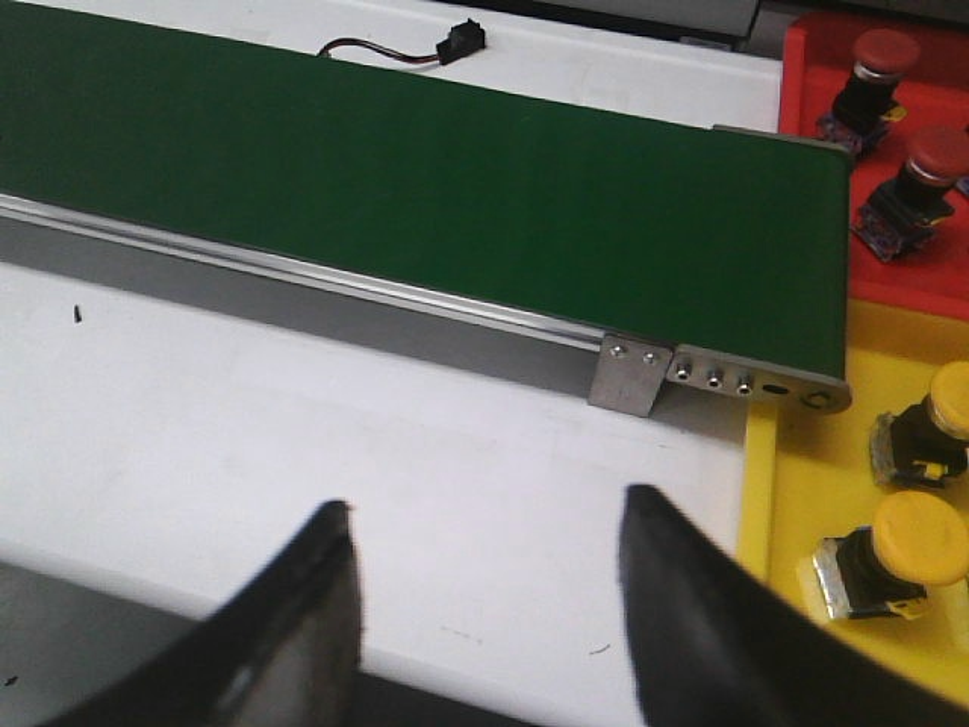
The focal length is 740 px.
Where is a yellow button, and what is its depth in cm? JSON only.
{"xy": [919, 536], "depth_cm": 29.1}
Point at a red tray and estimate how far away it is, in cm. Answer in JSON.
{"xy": [927, 280], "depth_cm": 44.8}
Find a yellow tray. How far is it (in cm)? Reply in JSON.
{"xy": [809, 483], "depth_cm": 38.1}
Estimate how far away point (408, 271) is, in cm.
36.9
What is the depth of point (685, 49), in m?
0.570
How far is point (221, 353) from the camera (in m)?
0.428
